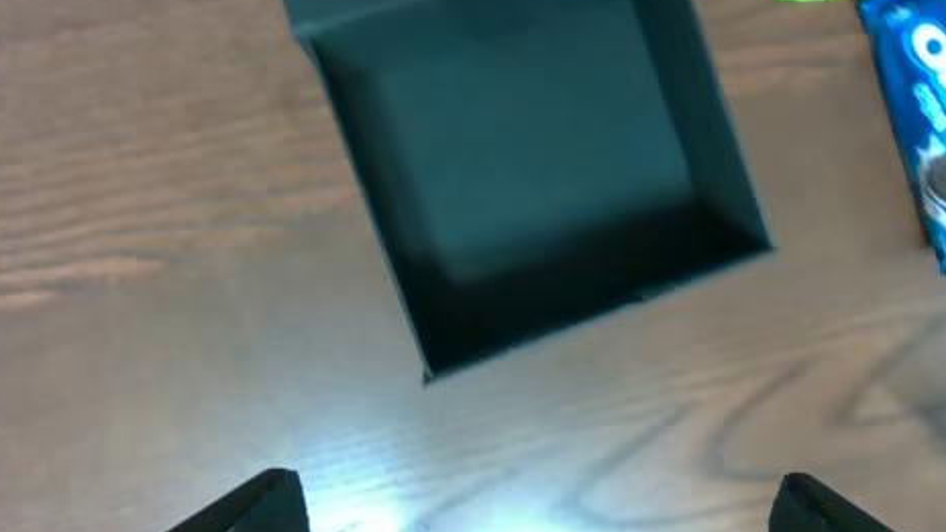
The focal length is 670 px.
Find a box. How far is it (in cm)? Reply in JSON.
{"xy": [498, 27], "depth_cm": 39.7}
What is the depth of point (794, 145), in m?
0.436
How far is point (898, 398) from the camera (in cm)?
45.2
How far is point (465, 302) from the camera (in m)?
0.408
